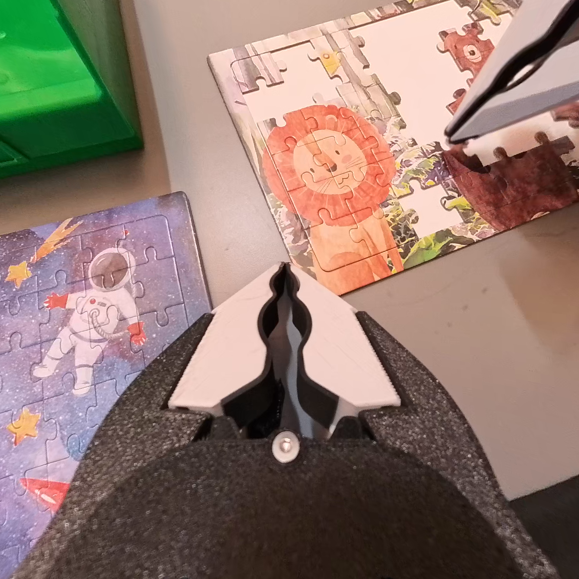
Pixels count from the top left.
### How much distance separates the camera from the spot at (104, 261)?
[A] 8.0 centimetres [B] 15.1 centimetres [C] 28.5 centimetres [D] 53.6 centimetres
[B] 15.1 centimetres

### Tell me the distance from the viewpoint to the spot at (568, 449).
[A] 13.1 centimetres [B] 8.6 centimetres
[A] 13.1 centimetres

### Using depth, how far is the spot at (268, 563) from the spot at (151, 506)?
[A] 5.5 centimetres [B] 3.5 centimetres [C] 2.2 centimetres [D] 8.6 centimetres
[C] 2.2 centimetres

